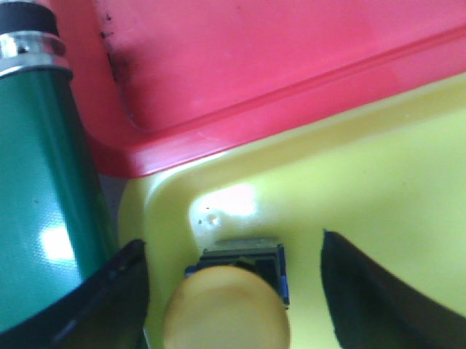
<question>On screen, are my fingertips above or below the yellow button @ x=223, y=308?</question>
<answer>above</answer>
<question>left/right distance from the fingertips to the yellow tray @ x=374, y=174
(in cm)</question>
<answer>right 6.6 centimetres</answer>
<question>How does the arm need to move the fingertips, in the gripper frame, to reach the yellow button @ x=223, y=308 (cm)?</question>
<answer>left 0.5 centimetres, then down 0.4 centimetres, then back 1.6 centimetres</answer>
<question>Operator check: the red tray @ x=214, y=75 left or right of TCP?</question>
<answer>left</answer>
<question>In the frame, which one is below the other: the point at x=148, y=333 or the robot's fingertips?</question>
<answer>the point at x=148, y=333</answer>
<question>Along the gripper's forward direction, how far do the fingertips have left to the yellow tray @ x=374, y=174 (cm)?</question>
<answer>6.5 centimetres</answer>
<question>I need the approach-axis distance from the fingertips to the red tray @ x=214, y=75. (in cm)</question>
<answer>9.1 centimetres</answer>
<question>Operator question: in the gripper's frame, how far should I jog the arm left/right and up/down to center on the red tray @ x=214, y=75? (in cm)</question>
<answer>left 1.2 centimetres, then up 4.9 centimetres</answer>
